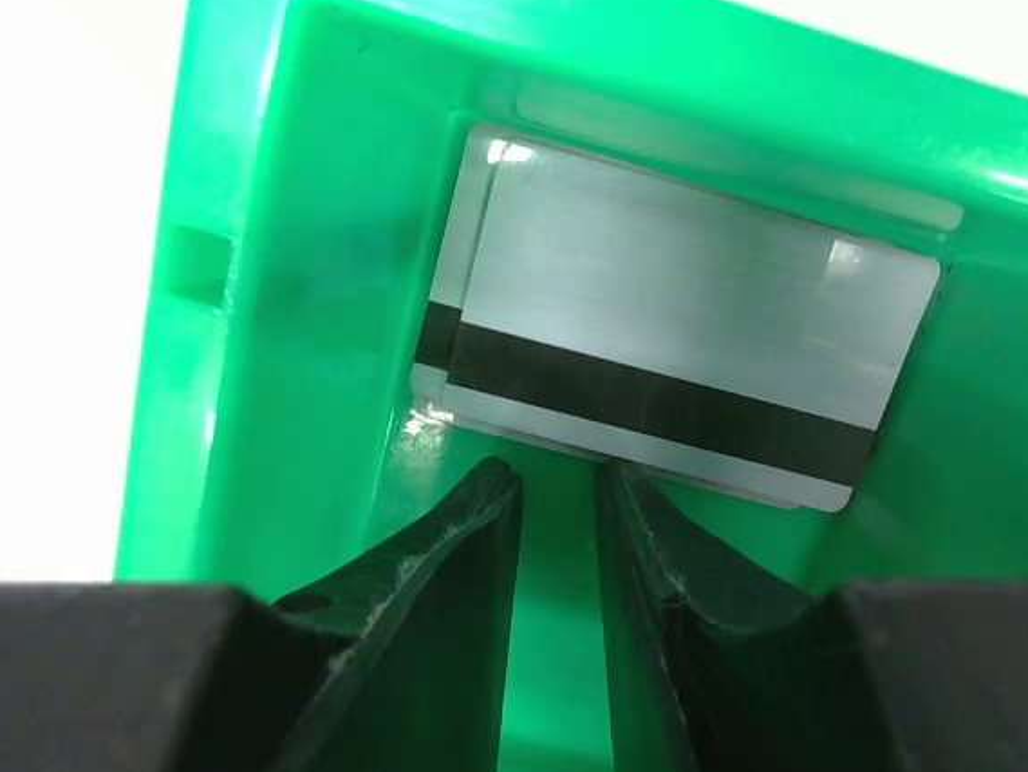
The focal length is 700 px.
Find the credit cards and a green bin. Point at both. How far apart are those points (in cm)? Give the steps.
Credit cards: at (692, 348), depth ≈ 13.7 cm
Green bin: at (268, 232), depth ≈ 7.2 cm
Offset in the image plane ≈ 5.6 cm
Depth offset = 13.7 − 7.2 = 6.5 cm
Total distance = √(offset in the image plane² + depth offset²) = √(5.6² + 6.5²) = 8.6 cm
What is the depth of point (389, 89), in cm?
9.0
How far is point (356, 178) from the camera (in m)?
0.091
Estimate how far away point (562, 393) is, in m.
0.139
